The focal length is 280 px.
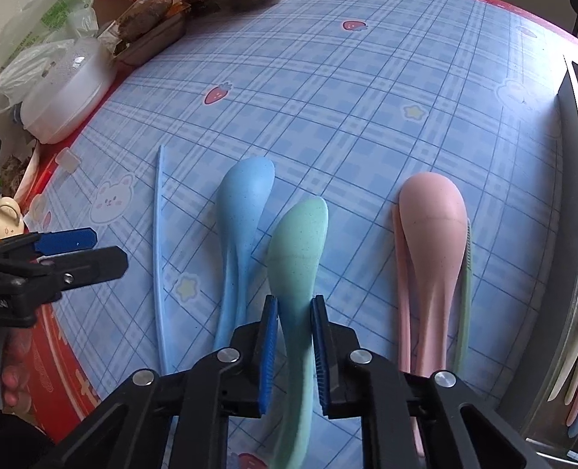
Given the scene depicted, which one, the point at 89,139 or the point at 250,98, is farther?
the point at 89,139

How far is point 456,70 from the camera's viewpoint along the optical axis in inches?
6.67

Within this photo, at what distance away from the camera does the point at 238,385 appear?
68 millimetres

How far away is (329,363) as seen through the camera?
76mm

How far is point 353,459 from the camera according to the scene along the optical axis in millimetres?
103

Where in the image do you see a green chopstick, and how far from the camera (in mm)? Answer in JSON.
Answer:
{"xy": [467, 293], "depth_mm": 114}

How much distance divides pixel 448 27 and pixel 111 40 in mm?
520

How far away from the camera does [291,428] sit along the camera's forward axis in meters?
0.107

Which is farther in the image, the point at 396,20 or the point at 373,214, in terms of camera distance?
the point at 396,20

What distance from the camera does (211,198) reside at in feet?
0.602

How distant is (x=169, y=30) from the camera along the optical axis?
0.986 feet

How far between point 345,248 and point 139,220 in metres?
0.158

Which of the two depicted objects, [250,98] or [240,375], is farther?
[250,98]

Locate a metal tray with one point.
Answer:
(575, 157)

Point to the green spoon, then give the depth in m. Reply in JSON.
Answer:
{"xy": [299, 243], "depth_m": 0.128}

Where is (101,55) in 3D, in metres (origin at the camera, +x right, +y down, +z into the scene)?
(-0.298, -0.281, 0.296)

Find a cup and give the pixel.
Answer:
(2, 220)

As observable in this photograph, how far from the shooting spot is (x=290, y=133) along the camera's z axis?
0.610 ft

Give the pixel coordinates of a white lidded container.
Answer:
(64, 98)

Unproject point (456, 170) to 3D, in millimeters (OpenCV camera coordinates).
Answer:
(100, -38, 142)

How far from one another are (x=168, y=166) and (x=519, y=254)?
25.6 centimetres

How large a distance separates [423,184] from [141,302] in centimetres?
19.2

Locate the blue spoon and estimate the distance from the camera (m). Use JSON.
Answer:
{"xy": [245, 202], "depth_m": 0.153}
